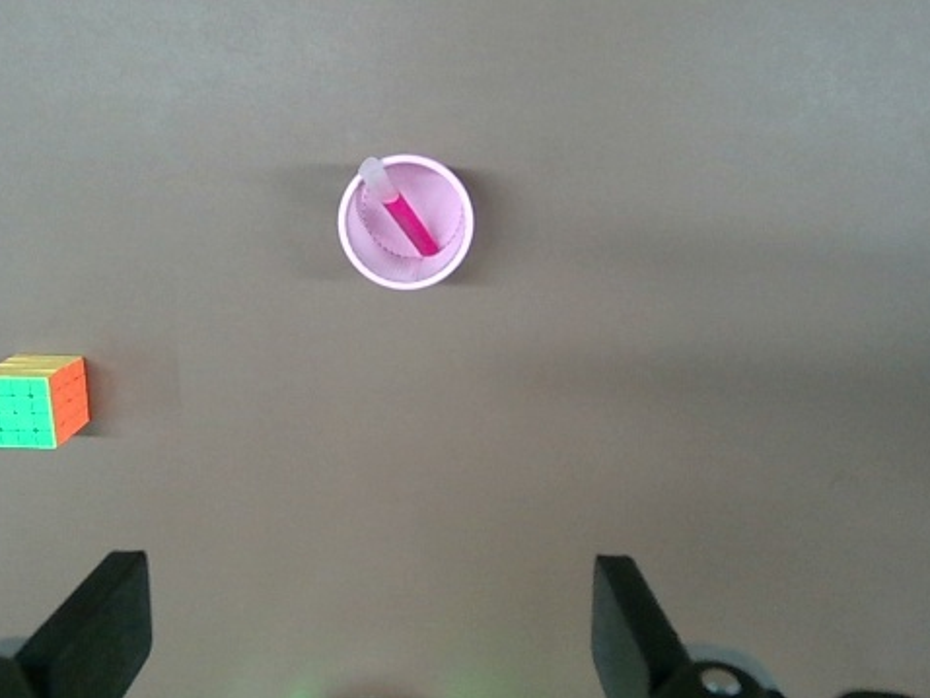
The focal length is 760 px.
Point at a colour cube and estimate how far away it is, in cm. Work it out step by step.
Position in the image: (32, 397)
Opposite edges: (32, 354), (32, 448)
Apparent span = 448 - 354 = 94 px
Real span ≈ 8.0 cm
Distance = focal length · real span / apparent span = 760 · 8.0 / 94 = 64.7 cm
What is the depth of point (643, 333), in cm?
61.3
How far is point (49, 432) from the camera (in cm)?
59.8
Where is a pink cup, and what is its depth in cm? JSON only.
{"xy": [429, 197], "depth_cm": 58.6}
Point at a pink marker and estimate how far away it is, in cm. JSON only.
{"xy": [372, 172], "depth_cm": 48.9}
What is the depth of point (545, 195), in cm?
59.1
